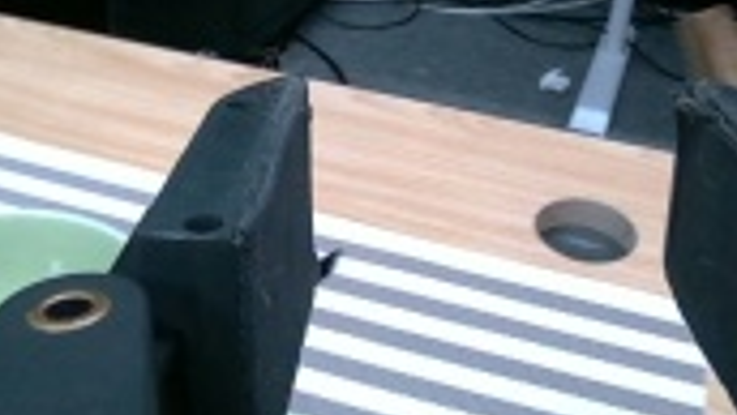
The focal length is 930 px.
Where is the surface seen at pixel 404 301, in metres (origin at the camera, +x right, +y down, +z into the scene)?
(0.017, 0.040, 0.408)

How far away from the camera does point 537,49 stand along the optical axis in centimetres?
193.4

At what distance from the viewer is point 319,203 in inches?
18.17

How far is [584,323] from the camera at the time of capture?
400 mm

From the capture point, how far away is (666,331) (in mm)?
398

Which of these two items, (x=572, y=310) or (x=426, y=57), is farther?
(x=426, y=57)

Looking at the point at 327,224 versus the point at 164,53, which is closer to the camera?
the point at 327,224

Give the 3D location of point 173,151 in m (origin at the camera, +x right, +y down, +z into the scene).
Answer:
(-0.101, -0.030, 0.492)

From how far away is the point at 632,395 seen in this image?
37.0 centimetres

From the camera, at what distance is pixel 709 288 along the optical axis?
94 mm

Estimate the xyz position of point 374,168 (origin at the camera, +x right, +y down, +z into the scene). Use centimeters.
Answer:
(0.4, -2.1, 48.7)

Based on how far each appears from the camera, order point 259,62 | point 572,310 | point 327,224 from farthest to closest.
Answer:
point 259,62 > point 327,224 > point 572,310

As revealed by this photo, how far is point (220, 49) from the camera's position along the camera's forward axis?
1689mm

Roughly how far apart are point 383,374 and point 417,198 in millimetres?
118

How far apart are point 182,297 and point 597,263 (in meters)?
0.38

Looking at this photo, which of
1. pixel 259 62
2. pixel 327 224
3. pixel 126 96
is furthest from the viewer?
pixel 259 62

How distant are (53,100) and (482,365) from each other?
294 mm

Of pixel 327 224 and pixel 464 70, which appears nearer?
pixel 327 224

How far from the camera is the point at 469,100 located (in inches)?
69.67

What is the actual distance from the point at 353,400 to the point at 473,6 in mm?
1828

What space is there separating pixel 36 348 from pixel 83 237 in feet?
0.89

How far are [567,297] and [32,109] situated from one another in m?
0.31

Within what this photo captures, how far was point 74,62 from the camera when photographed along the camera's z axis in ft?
1.85
